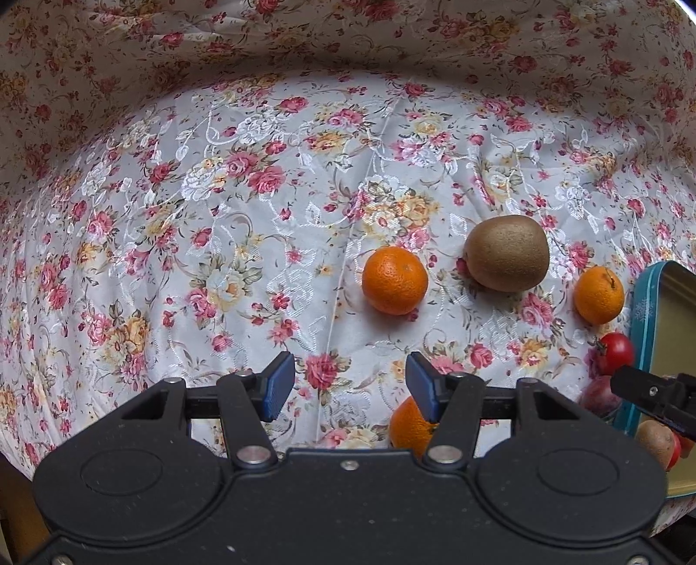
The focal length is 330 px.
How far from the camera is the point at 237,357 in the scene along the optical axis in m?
0.20

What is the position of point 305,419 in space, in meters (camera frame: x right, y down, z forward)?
(-0.028, 0.084, 0.187)

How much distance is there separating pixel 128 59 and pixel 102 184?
152mm

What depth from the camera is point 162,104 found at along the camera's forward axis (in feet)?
0.88

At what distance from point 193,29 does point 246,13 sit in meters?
0.06

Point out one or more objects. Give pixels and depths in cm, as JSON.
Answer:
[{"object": "tomato", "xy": [615, 353], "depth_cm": 17.1}, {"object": "kiwi", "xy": [506, 253], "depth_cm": 17.8}, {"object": "stemmed mandarin", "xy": [600, 296], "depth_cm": 17.9}]

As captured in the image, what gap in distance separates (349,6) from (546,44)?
0.633 ft

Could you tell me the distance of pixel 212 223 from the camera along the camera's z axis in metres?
0.23

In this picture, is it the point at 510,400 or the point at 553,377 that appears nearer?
the point at 510,400

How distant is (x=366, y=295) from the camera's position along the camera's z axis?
7.53 inches

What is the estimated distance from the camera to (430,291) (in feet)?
0.69

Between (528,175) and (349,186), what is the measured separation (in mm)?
157

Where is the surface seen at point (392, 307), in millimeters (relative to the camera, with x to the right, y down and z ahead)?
(24, 14, 186)

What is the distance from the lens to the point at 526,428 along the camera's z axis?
0.06 m

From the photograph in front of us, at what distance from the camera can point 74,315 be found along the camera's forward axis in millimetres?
200

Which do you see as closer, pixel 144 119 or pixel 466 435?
pixel 466 435

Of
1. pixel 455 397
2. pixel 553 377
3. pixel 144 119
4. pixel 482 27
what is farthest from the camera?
pixel 144 119

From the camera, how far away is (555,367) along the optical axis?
194 millimetres
